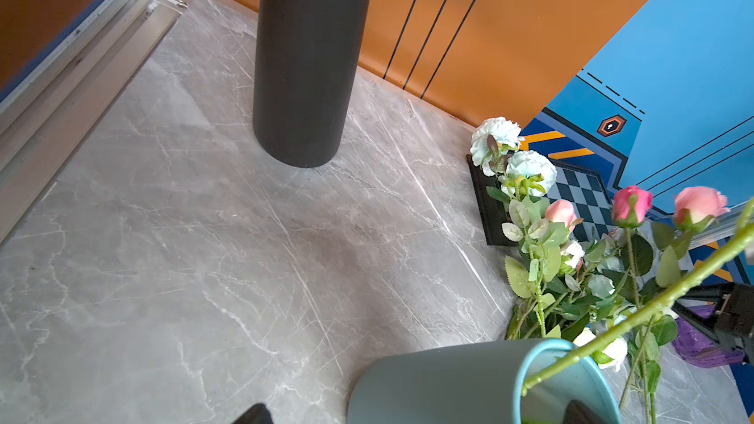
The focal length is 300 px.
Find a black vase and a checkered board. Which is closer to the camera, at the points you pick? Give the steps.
Black vase: pixel (310, 17), depth ≈ 22.9 cm
Checkered board: pixel (578, 187), depth ≈ 56.7 cm
Depths: 22.9 < 56.7
Closer to the camera: black vase
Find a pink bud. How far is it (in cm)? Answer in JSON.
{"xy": [560, 211], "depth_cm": 43.1}
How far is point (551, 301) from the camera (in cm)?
40.7
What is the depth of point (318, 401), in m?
0.281
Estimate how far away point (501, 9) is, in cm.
42.0
